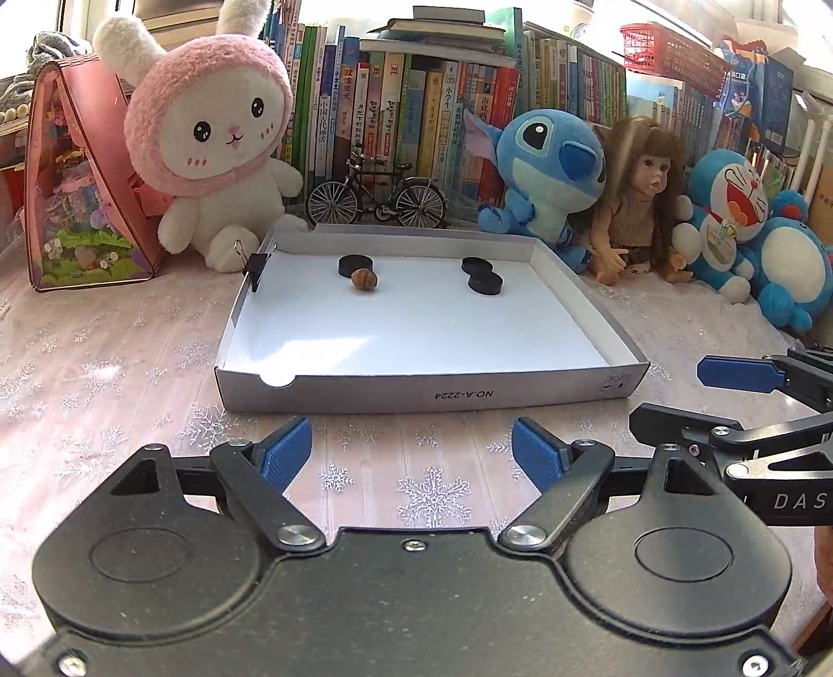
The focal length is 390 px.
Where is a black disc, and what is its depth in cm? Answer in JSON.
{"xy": [354, 262], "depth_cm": 36.9}
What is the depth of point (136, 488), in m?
0.071
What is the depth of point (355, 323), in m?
0.307
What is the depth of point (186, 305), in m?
0.297
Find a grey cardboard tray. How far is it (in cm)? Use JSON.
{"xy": [307, 344], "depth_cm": 27.8}
